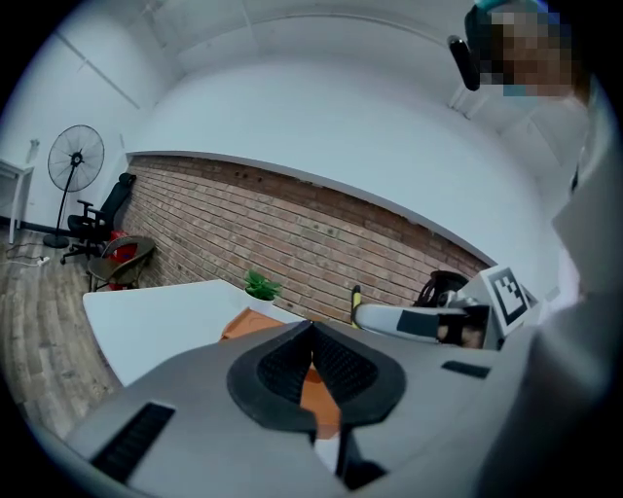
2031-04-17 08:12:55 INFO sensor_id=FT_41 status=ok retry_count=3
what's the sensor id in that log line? FT_41
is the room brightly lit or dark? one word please bright
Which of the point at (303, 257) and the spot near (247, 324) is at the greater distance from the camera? the point at (303, 257)
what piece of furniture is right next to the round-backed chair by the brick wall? a black office chair
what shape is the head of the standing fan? round, like a circle
